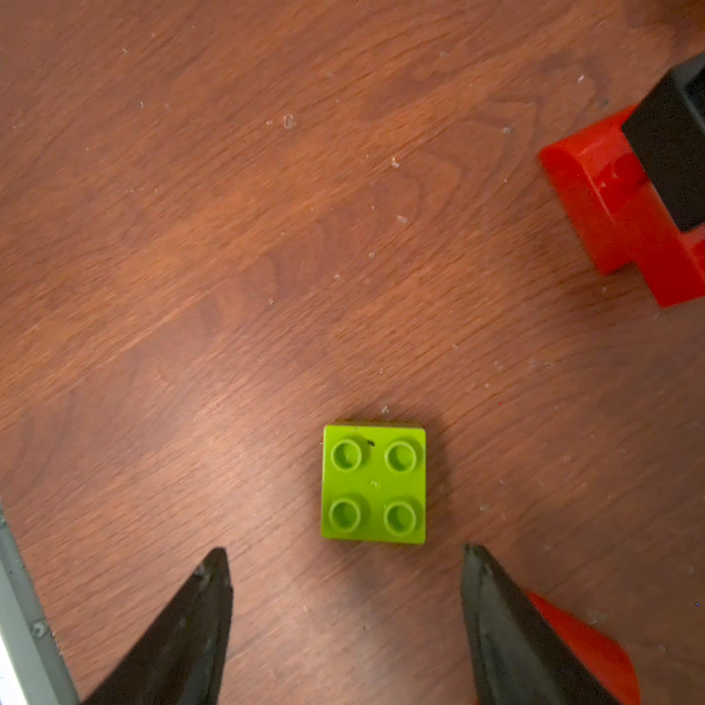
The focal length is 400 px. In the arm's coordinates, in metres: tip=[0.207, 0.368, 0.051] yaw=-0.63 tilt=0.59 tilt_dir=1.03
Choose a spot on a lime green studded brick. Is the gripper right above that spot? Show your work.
Lime green studded brick: pixel (375, 484)
Going straight down, the gripper lands at: (357, 538)
Error right in the image ≈ 0.005 m
Error up in the image ≈ 0.015 m
Image right, in the arm's axes = (cos(yaw), sin(yaw)) = (cos(-0.63), sin(-0.63)) = (0.808, -0.589)
Image up, in the arm's axes = (-sin(yaw), cos(yaw)) = (0.589, 0.808)
Move = error right * image right + error up * image up = 0.005 * (0.808, -0.589) + 0.015 * (0.589, 0.808) = (0.013, 0.009) m
New position = tip + move = (0.207, 0.368) + (0.013, 0.009) = (0.220, 0.377) m
Distance to move = sqrt(0.013^2 + 0.009^2) = 0.016 m
Lined up (within 0.02 m)? 0.016 < 0.02, so yes
